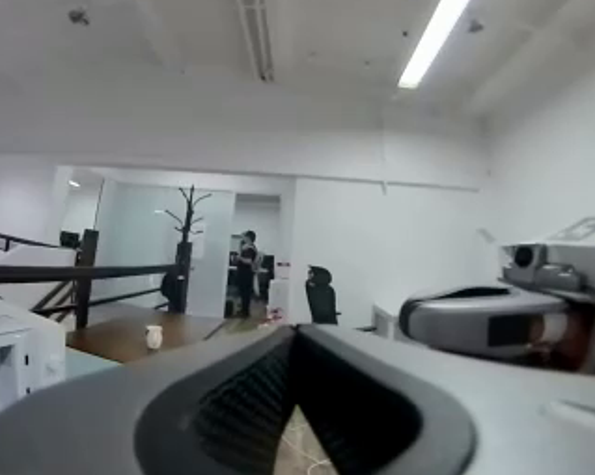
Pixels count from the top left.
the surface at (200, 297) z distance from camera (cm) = 501.2
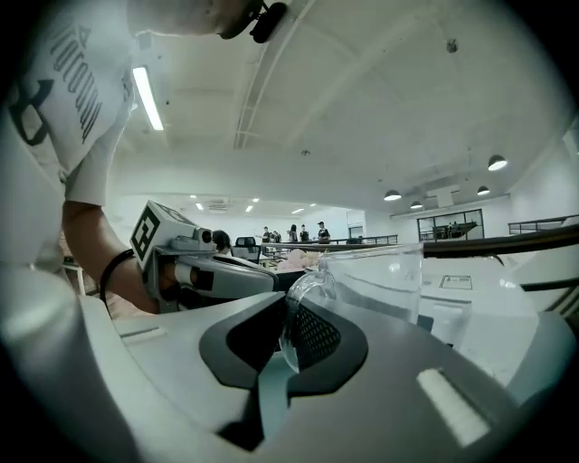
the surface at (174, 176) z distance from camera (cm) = 252.0
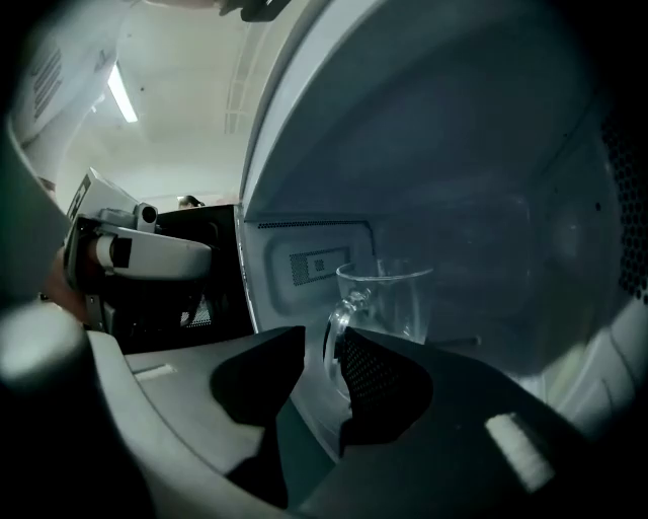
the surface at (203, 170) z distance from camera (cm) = 228.5
